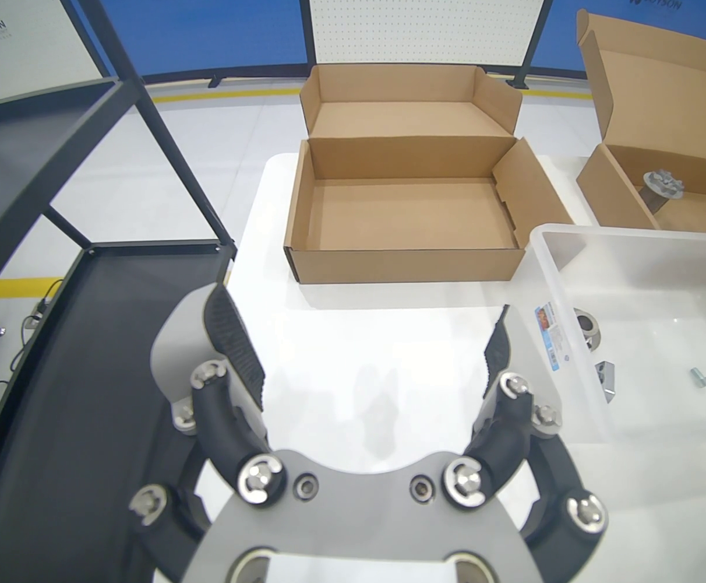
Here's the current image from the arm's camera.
does the blue wall @ column 226, row 30 exceed 80 centimetres in distance from the camera
Write 1 for yes and 0 for no.
Answer:
1
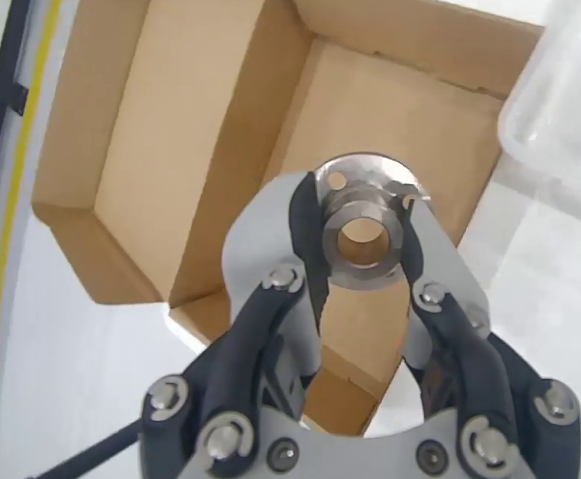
does the round silver metal flanged bushing @ column 360, row 247 exceed 30 centimetres in distance from the camera
Write 1 for yes and 0 for no.
Answer:
0
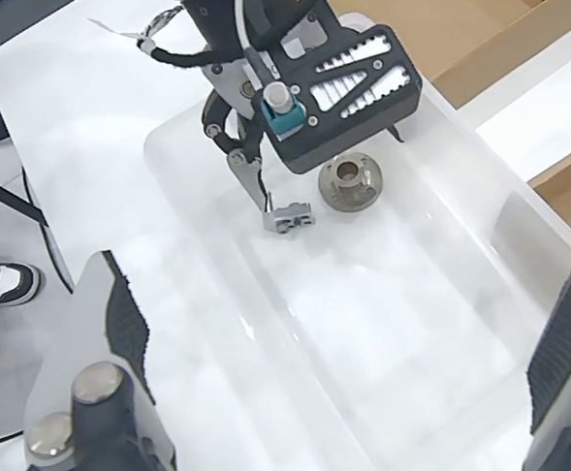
does the round flanged hub @ column 350, row 181 exceed 100 centimetres in distance from the camera
Write 1 for yes and 0 for no.
Answer:
0
